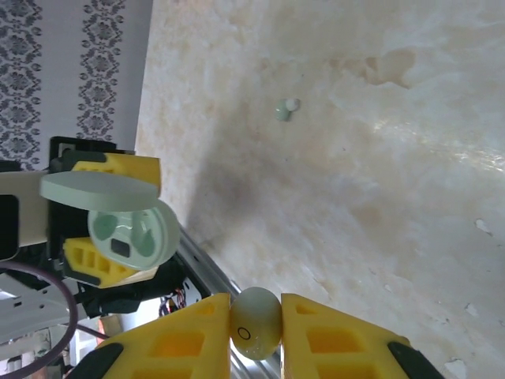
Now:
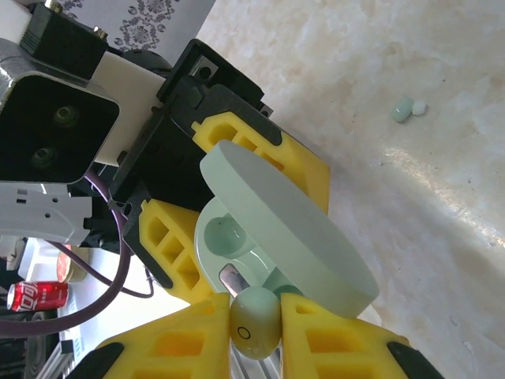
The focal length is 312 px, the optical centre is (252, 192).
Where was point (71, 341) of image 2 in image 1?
out of view
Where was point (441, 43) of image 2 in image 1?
[291, 46]
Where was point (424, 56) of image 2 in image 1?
[284, 61]
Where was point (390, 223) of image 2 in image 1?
[307, 206]
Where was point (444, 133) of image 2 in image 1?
[316, 117]
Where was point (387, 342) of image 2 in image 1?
on the gripper
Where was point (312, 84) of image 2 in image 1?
[223, 114]
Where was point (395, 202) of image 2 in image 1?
[304, 187]
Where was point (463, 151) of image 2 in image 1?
[333, 127]
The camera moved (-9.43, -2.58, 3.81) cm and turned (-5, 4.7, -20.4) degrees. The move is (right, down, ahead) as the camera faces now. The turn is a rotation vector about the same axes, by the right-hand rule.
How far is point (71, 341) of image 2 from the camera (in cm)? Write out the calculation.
Same point in image 1: out of view, so can't triangulate
Depth: about 70.5 cm
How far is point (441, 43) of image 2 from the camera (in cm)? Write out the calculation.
Same point in image 1: (291, 46)
Lens distortion: small
Without the rotation = (291, 46) rotated by (5, -4.7, 20.4) degrees = (321, 34)
Parallax in x = 321 - 441 = -120 px
Pixels from centre = 321 - 252 = 69 px
Depth = (focal length * move right - pixels from centre * move ahead) / parallax = (312 * (-9.43) - 69 * 3.81) / (-120) = (-2942.16 - 262.89) / (-120) = -3205.05 / (-120) = 26.7 cm
